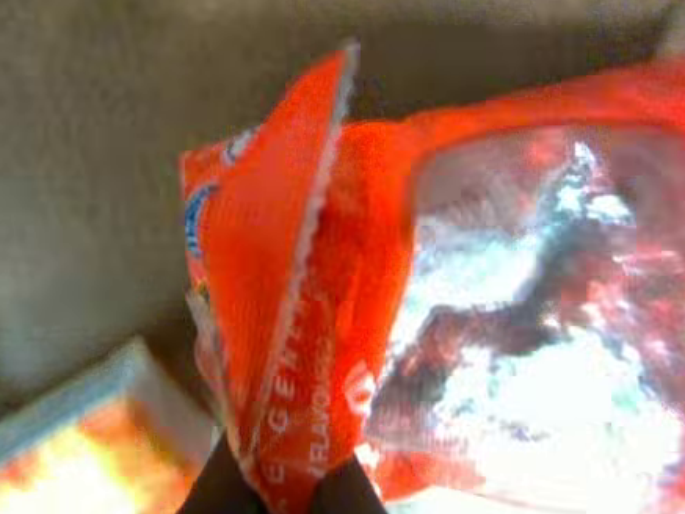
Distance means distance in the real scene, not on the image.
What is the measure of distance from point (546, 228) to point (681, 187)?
31 millimetres

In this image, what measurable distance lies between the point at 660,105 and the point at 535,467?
0.081 metres

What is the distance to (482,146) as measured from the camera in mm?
103

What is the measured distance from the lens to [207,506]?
0.195 feet

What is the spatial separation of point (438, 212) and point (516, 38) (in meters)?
0.051

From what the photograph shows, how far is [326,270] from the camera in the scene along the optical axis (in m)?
0.075

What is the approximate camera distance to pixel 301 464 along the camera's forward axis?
66 millimetres

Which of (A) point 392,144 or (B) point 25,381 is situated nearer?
(A) point 392,144

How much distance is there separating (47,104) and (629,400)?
0.146 meters

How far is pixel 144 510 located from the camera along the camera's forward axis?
104 mm

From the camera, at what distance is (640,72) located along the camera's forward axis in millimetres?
111

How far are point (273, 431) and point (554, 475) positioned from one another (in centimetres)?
8.4

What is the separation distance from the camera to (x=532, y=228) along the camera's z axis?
0.354 feet

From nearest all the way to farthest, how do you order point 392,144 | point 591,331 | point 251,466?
1. point 251,466
2. point 392,144
3. point 591,331

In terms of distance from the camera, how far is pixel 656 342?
12.0 cm

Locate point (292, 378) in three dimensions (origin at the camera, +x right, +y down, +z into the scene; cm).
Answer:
(-0.7, 1.6, 6.7)

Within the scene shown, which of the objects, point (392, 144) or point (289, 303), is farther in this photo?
point (392, 144)

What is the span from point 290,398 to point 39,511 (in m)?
0.073

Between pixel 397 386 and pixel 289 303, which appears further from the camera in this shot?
pixel 397 386

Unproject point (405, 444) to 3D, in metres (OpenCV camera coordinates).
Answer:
(0.013, 0.041, 0.114)

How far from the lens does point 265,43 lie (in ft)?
0.372

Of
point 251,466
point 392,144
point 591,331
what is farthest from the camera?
point 591,331

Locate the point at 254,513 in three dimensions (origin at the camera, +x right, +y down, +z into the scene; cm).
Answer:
(-1.1, 3.3, 6.3)
